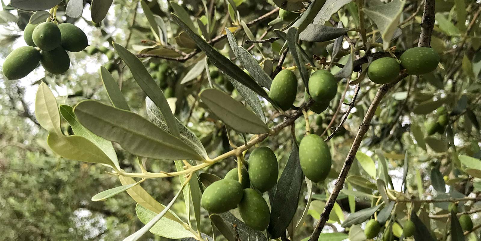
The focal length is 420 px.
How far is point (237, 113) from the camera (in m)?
0.19
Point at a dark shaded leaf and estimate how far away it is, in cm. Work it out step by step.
Location: (286, 195)
Endpoints: (275, 237), (295, 144)
Size in the image = √((295 − 275)² + (237 − 144)²) = 95 px
Physical size ≈ 4.9 cm
Depth = focal length × physical size / size in the image = 420 × 4.9 / 95 = 21.7 cm
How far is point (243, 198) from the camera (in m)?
0.20
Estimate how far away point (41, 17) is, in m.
0.29
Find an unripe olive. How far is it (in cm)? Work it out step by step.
Location: (314, 158)
Endpoints: (310, 134), (319, 181)
Size in the image = √((319 − 310)² + (181 − 134)²) = 48 px
Physical size ≈ 2.2 cm
Depth = focal length × physical size / size in the image = 420 × 2.2 / 48 = 19.3 cm
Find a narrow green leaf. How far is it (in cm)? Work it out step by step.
Location: (132, 132)
Endpoints: (75, 108), (202, 159)
Size in the image = √((202 − 75)² + (159 − 108)²) = 137 px
Physical size ≈ 6.0 cm
Depth = focal length × physical size / size in the image = 420 × 6.0 / 137 = 18.4 cm
